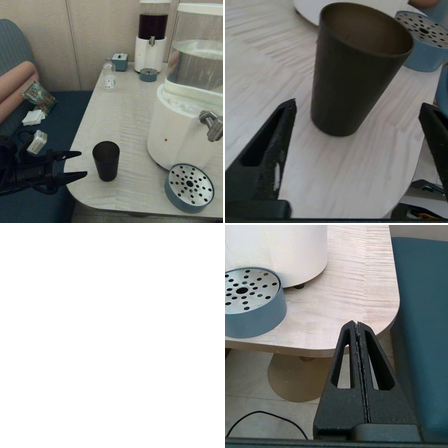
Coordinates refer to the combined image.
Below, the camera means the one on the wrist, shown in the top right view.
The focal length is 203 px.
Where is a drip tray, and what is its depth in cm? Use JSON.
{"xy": [426, 46], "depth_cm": 32.6}
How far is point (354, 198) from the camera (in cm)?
19.2
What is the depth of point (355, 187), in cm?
19.9
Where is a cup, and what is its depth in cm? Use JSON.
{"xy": [355, 71], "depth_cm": 15.5}
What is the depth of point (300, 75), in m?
0.29
